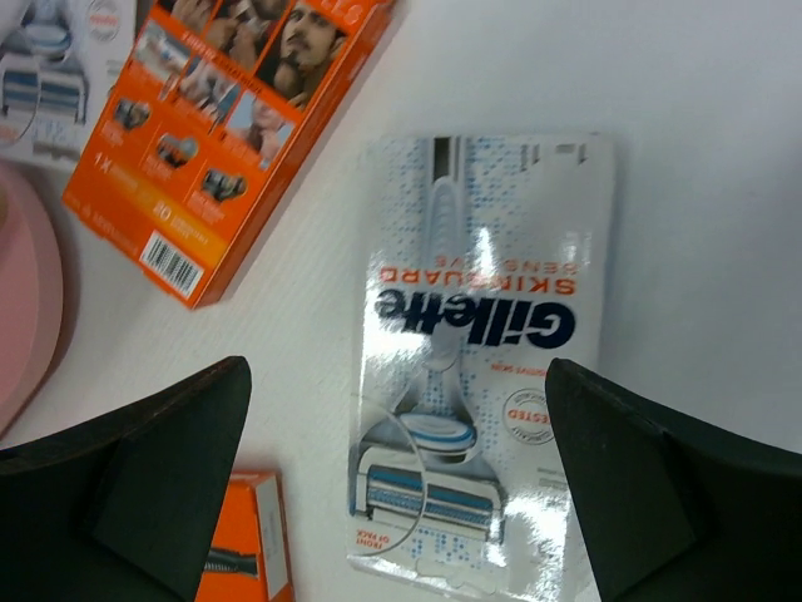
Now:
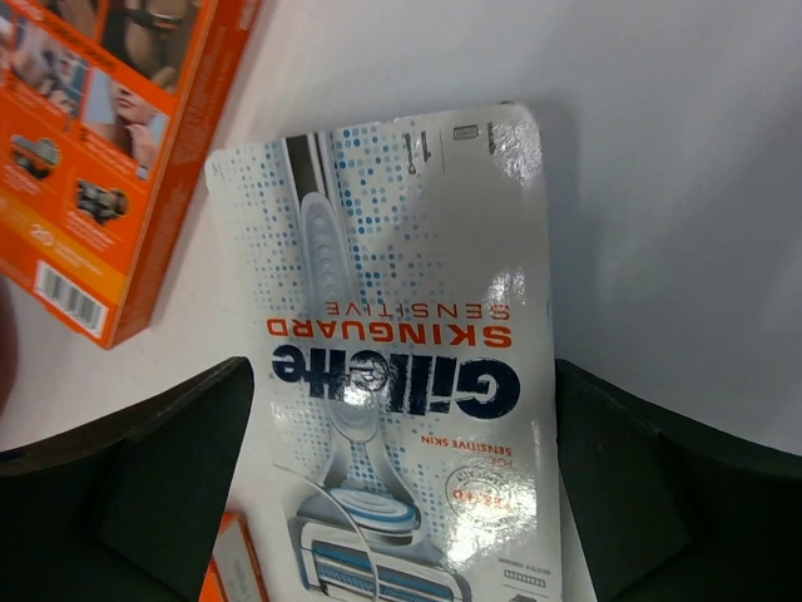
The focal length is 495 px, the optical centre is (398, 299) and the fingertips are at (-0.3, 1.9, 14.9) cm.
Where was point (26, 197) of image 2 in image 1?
[158, 181]
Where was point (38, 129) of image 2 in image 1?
[185, 131]
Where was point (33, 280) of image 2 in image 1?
[141, 249]
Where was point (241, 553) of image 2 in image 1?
[274, 506]
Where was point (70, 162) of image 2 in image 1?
[205, 155]
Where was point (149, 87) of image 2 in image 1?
[285, 105]
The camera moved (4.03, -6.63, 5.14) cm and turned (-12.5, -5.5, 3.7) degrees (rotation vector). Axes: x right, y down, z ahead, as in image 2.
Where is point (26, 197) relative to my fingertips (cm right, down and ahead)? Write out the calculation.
Same point in image 1: (158, 181)
Lens distortion: small
With the camera's turn undone = (158, 181) rotated by (12.5, 5.5, -3.7) degrees = (188, 82)
Parallax in x = 188 − 26 = 162 px
Pixels from centre = 188 − 398 = -210 px
Depth = (focal length × move right − pixels from centre × move ahead) ÷ parallax = (495 × 4.03 − (-210) × 5.14) ÷ 162 = (1994.85 − (-1079.4)) ÷ 162 = 3074.25 ÷ 162 = 19.0 cm
Right of the camera ≈ -14.5 cm
Down from the camera ≈ -4.0 cm
Offset = (right, down, depth) − fingertips = (-14.5, -4.0, 19.0) − (-0.3, 1.9, 14.9) = (-14.2, -5.9, 4.1) cm
Would the fingertips close on that exact spot? no
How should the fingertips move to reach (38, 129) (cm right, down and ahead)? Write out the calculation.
Same point in image 1: (185, 131)
Lens distortion: small
With the camera's turn undone = (185, 131) rotated by (12.5, 5.5, -3.7) degrees = (207, 23)
Parallax in x = 207 − 38 = 169 px
Pixels from centre = 207 − 398 = -191 px
Depth = (focal length × move right − pixels from centre × move ahead) ÷ parallax = (495 × 4.03 − (-191) × 5.14) ÷ 169 = (1994.85 − (-981.74)) ÷ 169 = 2976.59 ÷ 169 = 17.6 cm
Right of the camera ≈ -13.0 cm
Down from the camera ≈ -6.1 cm
Offset = (right, down, depth) − fingertips = (-13.0, -6.1, 17.6) − (-0.3, 1.9, 14.9) = (-12.7, -8.0, 2.7) cm
Would the fingertips close on that exact spot? no
